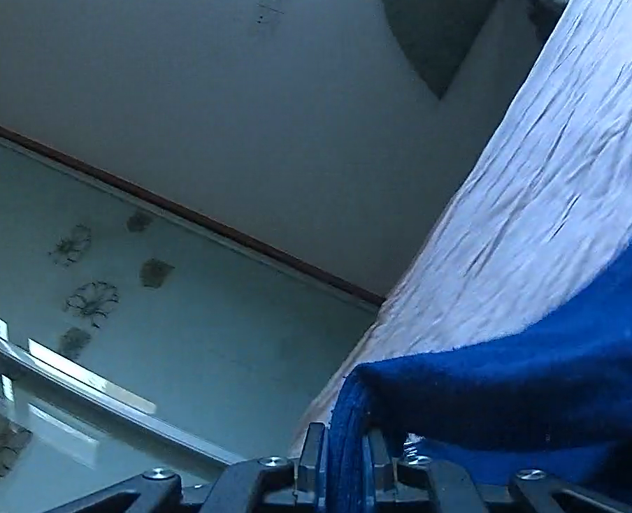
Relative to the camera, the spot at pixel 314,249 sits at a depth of 175.4 centimeters.
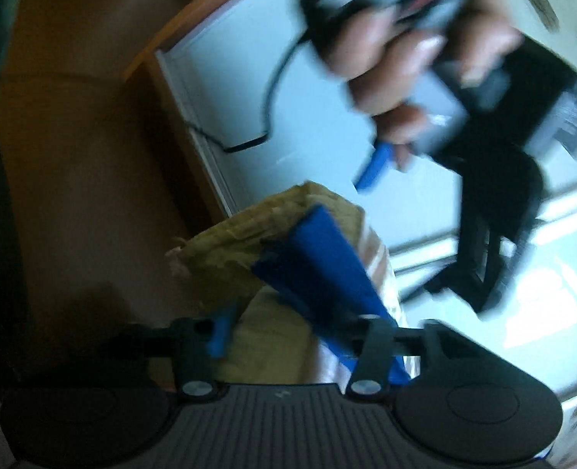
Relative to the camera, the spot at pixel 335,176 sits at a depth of 66.1 centimeters.
